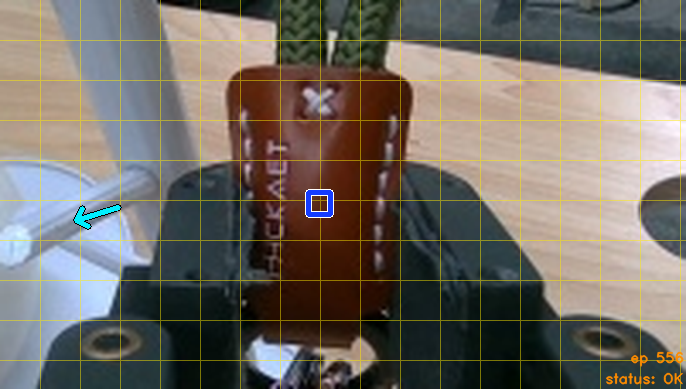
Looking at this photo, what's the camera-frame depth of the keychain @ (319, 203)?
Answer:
Looks like 9.2 cm.
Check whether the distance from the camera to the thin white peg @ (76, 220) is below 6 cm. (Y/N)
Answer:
N
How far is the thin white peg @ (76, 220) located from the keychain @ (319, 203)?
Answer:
I get 6.0 cm.
